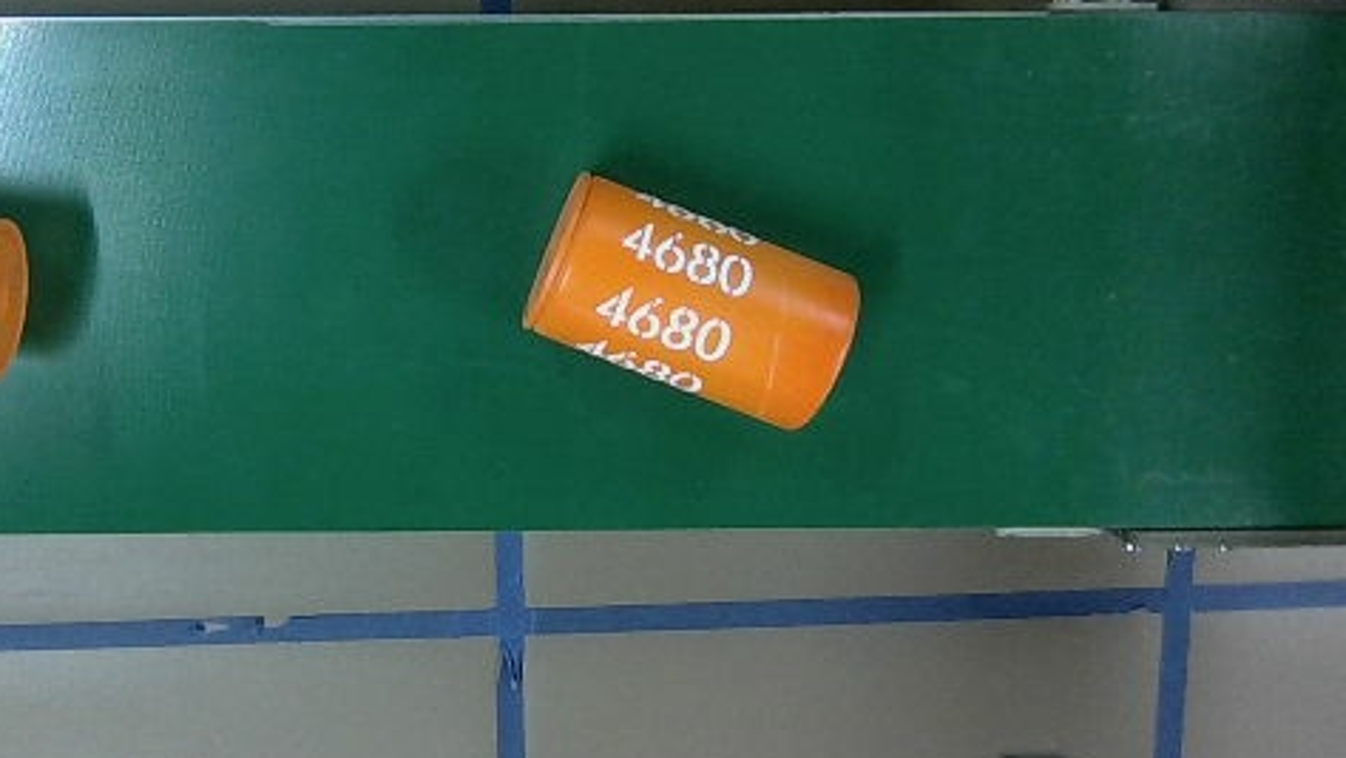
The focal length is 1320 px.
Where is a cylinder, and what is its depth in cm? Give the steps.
Pixel: (668, 293)
Opposite edges: (550, 248), (844, 362)
Span in pixels = √((844 - 550)² + (362 - 248)²) = 315 px
Physical span ≈ 8.5 cm
Depth = focal length · physical span / span in pixels = 1320 · 8.5 / 315 = 35.6 cm
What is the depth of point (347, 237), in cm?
37.6
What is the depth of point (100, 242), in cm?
37.7
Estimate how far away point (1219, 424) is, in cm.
38.2
